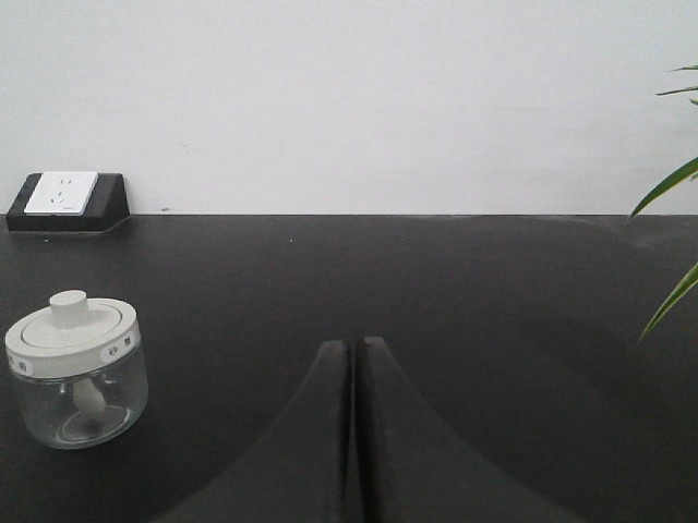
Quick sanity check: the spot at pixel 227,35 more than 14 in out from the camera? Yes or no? Yes.
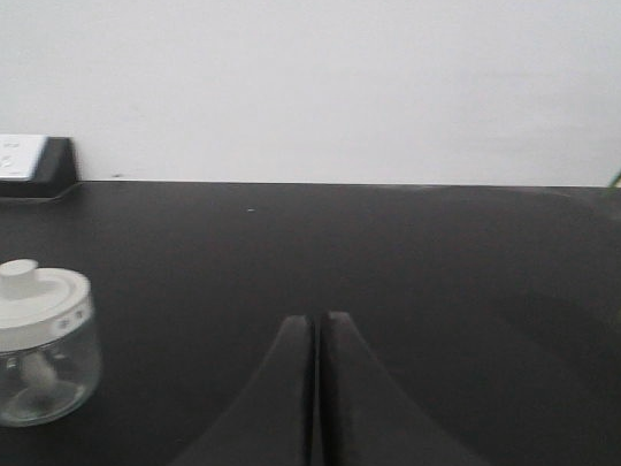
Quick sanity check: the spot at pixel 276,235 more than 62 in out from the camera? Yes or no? No.
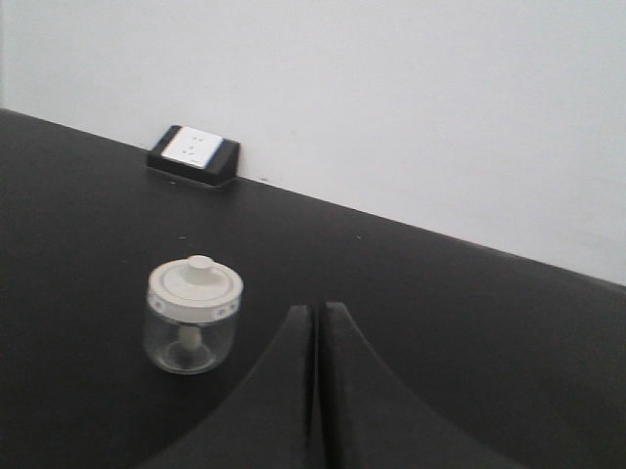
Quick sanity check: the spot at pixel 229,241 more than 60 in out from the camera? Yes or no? No.
